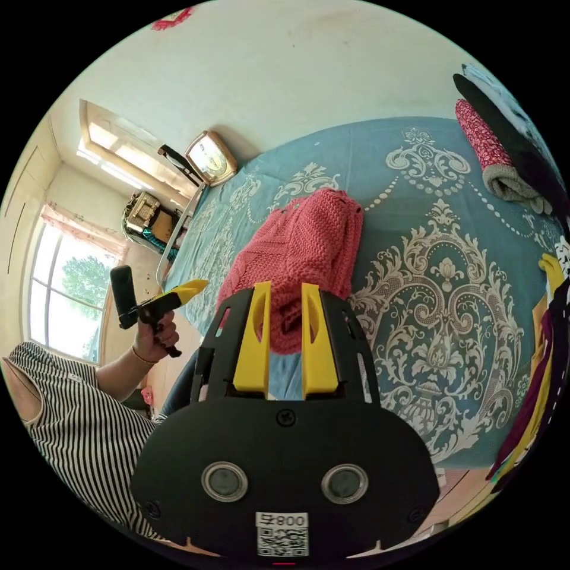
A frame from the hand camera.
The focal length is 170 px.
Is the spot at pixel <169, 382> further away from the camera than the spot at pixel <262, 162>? yes
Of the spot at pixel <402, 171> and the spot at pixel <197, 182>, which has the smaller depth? spot at pixel <402, 171>
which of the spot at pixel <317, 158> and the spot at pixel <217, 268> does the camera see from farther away spot at pixel <217, 268>
